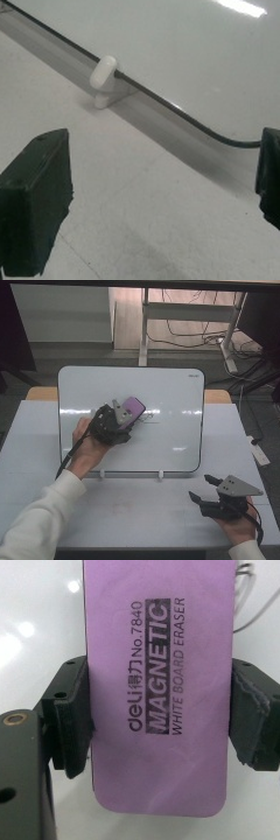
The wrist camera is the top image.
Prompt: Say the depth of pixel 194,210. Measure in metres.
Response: 0.167 metres.

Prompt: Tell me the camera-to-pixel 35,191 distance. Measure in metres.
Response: 0.070 metres.

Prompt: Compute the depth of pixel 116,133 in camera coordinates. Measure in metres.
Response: 0.199 metres.

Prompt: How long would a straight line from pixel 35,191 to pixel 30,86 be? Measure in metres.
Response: 0.172 metres.

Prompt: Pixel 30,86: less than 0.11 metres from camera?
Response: No.

